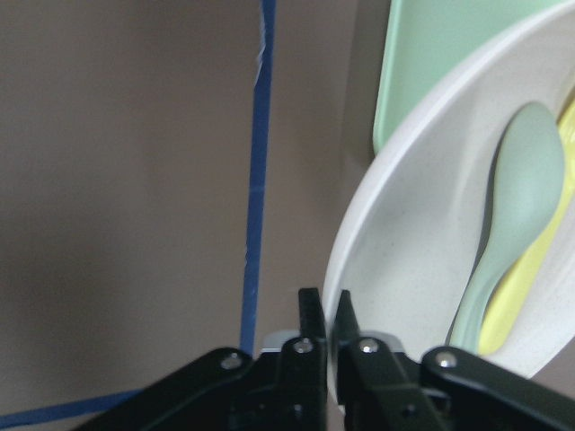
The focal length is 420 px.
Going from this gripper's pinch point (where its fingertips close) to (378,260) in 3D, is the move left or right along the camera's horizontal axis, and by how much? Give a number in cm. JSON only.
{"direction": "right", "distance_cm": 2.1}

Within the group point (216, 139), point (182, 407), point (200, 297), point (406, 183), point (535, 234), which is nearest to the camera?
point (182, 407)

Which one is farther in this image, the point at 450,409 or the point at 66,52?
the point at 66,52

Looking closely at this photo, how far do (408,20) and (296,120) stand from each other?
0.097 meters

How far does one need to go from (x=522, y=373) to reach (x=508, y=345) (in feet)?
0.074

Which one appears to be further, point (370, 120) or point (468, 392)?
point (370, 120)

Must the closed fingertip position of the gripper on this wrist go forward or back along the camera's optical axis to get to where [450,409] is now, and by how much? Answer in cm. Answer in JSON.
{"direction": "back", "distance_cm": 5.8}

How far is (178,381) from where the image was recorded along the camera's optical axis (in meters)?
0.099

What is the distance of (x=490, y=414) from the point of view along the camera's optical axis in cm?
9.2

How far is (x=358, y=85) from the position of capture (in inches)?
10.28

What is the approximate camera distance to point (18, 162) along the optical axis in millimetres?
205

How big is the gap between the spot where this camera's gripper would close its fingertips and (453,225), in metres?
0.065

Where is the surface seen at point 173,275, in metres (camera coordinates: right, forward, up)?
(-0.072, 0.251, -0.037)

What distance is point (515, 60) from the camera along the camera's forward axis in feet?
0.472

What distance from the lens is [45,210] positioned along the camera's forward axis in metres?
0.215

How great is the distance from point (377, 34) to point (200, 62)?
0.110 meters

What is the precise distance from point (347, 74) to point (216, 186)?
105mm

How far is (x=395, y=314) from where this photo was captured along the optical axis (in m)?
0.181

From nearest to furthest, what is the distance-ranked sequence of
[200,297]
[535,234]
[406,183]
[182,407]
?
[182,407] < [406,183] < [535,234] < [200,297]

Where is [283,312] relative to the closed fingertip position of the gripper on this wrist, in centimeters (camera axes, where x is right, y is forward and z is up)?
(-1.9, 13.0, -2.9)

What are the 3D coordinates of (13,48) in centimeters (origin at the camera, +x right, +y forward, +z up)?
(-12.9, 19.1, 7.6)

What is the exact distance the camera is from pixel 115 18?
0.664 feet

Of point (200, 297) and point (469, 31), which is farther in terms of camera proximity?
point (469, 31)

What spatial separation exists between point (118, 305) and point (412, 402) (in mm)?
205

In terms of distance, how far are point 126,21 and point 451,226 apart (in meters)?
0.180

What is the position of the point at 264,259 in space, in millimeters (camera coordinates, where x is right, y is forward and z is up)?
(-20, 272, -30)

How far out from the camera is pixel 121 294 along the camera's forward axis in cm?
24.2
